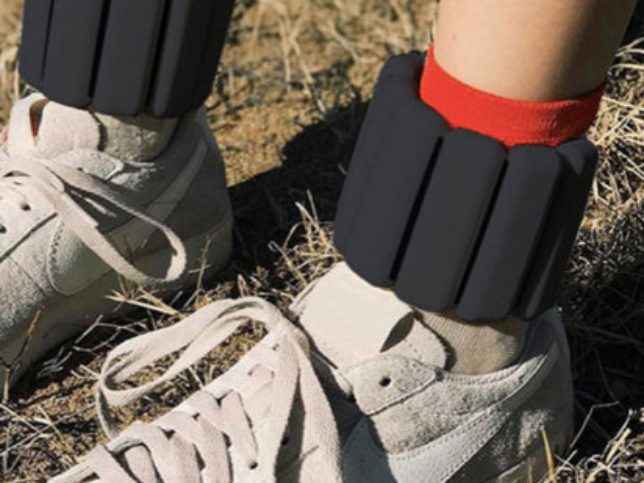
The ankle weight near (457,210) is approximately ten centimetres in width.
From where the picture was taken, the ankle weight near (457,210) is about eighty-seven centimetres away.
